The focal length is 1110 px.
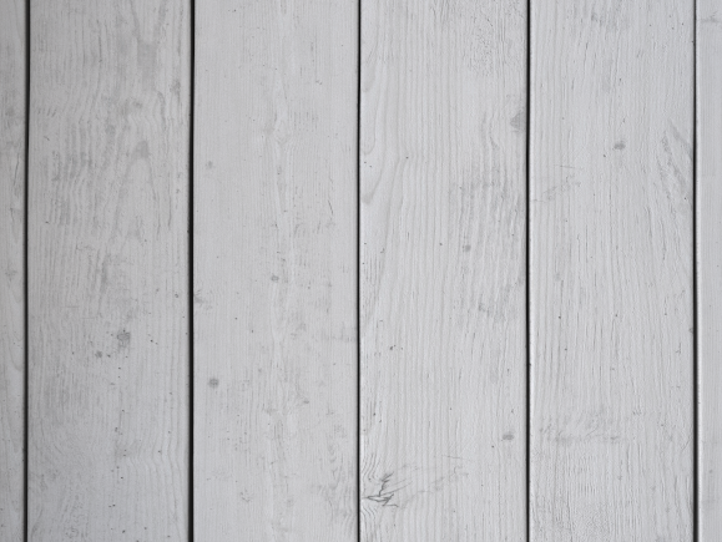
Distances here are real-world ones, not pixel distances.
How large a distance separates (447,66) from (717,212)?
0.32 meters

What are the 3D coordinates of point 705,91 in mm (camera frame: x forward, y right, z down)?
(1143, 357, -186)

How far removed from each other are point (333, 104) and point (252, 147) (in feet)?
0.31

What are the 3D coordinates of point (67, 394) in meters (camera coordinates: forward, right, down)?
(1.14, -0.30, 0.13)

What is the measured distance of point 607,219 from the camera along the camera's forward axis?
3.75 ft

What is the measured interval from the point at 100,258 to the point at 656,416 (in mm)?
598

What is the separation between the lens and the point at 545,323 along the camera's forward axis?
114 cm

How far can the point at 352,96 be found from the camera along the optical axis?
1142 mm

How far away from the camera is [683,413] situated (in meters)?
1.15

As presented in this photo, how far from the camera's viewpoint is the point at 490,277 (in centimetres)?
114

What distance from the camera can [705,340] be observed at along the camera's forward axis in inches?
45.1

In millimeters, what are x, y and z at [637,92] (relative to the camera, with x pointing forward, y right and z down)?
(1142, 287, -185)

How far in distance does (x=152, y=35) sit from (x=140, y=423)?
15.8 inches

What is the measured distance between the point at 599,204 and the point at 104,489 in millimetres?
590

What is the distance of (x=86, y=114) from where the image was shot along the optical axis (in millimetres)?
1142

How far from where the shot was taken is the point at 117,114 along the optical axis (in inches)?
45.0

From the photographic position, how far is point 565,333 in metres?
1.14

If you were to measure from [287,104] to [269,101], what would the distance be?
0.02 m
